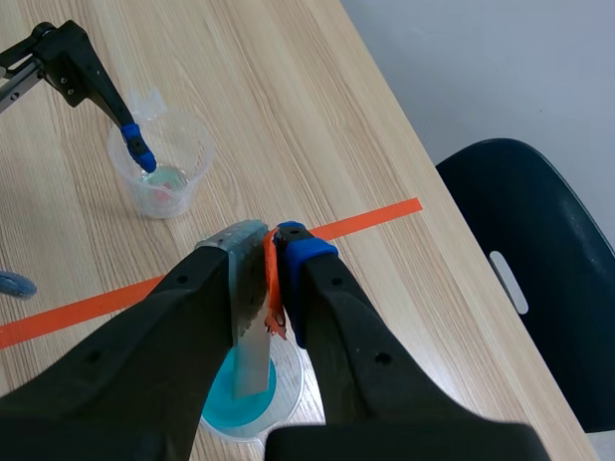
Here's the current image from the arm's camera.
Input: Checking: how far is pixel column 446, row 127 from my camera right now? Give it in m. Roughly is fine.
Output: ~1.10m
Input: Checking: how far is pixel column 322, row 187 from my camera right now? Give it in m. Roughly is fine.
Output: ~0.51m
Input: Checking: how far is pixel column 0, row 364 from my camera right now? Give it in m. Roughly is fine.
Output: ~0.33m
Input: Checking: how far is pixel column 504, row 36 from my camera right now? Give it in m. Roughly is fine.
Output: ~0.85m
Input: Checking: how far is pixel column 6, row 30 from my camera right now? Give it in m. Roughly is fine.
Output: ~0.46m
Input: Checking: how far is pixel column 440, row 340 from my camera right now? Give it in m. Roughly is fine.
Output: ~0.48m
